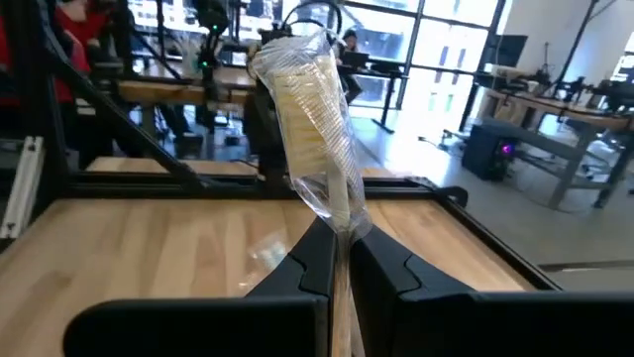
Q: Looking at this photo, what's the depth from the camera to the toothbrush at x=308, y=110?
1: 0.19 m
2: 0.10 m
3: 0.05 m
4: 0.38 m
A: 2
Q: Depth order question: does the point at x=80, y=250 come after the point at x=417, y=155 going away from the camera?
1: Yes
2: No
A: 2
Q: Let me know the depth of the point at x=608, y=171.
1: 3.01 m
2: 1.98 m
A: 1
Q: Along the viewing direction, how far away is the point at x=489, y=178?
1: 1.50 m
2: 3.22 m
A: 2
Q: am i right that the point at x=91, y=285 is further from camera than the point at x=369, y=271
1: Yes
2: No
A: 1
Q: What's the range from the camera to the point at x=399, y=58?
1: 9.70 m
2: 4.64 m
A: 2
